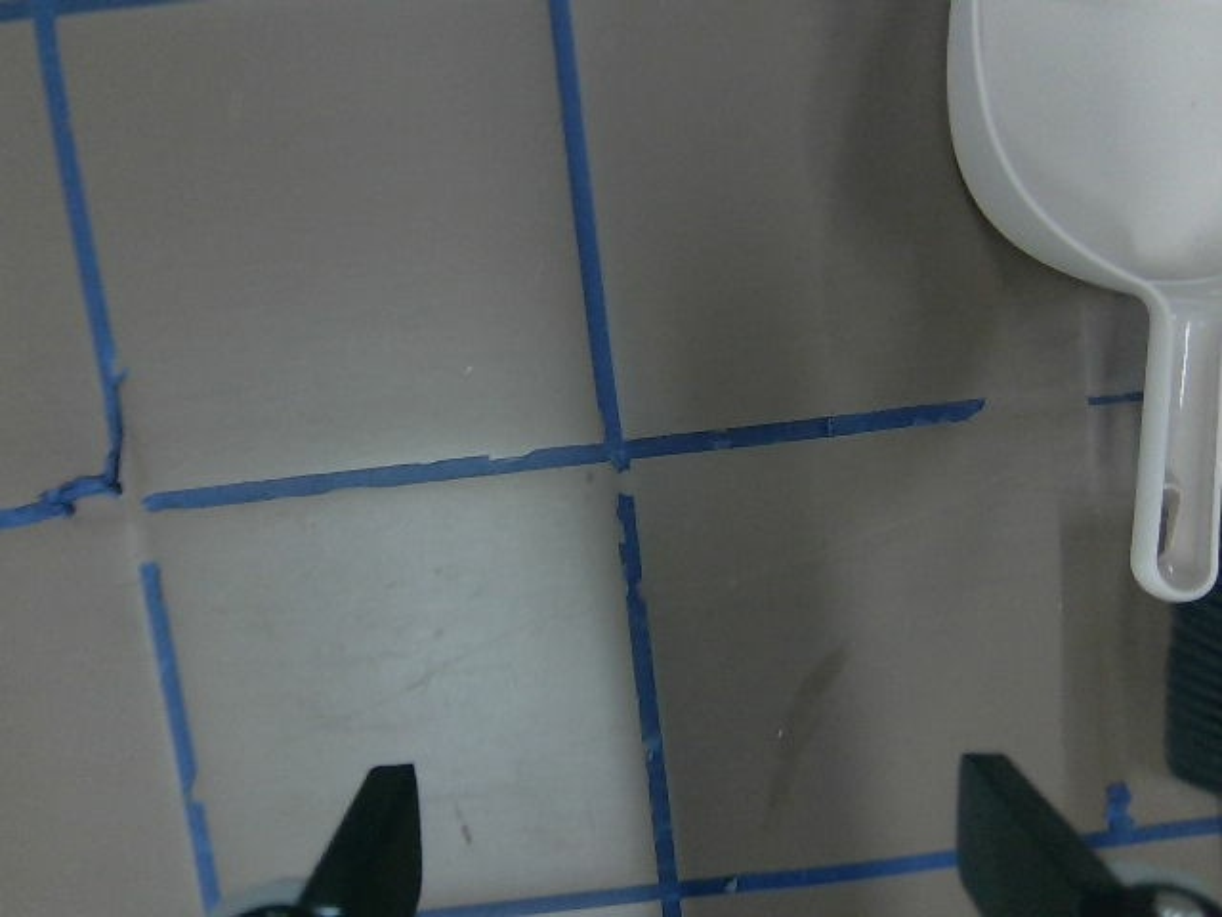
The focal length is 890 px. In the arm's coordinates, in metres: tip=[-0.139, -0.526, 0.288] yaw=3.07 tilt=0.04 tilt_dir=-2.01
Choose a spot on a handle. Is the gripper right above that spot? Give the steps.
Handle: at (1177, 467)
Spot straight below the gripper: (636, 535)
Offset right in the picture ≈ 0.225 m
Offset up in the picture ≈ 0.034 m
Picture right, in the arm's axes = (cos(yaw), sin(yaw)) = (cos(3.07), sin(3.07)) = (-0.997, 0.072)
Picture up, in the arm's axes = (-sin(yaw), cos(yaw)) = (-0.072, -0.997)
Move = offset right × picture right + offset up × picture up = 0.225 × (-0.997, 0.072) + 0.034 × (-0.072, -0.997) = (-0.227, -0.018) m
Target = tip + move = (-0.139, -0.526) + (-0.227, -0.018) = (-0.366, -0.544) m
Length of the move = √((-0.227)² + (-0.018)²) = 0.228 m
Lined up (within 0.02 m)? 0.228 ≥ 0.02, so no
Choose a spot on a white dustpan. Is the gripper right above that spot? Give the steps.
White dustpan: at (1083, 100)
Spot straight below the gripper: (636, 535)
Offset right in the picture ≈ 0.220 m
Offset up in the picture ≈ 0.206 m
Picture right, in the arm's axes = (cos(yaw), sin(yaw)) = (cos(3.07), sin(3.07)) = (-0.997, 0.072)
Picture up, in the arm's axes = (-sin(yaw), cos(yaw)) = (-0.072, -0.997)
Move = offset right × picture right + offset up × picture up = 0.220 × (-0.997, 0.072) + 0.206 × (-0.072, -0.997) = (-0.234, -0.190) m
Target = tip + move = (-0.139, -0.526) + (-0.234, -0.190) = (-0.373, -0.716) m
Length of the move = √((-0.234)² + (-0.190)²) = 0.301 m
Lined up (within 0.02 m)? 0.301 ≥ 0.02, so no
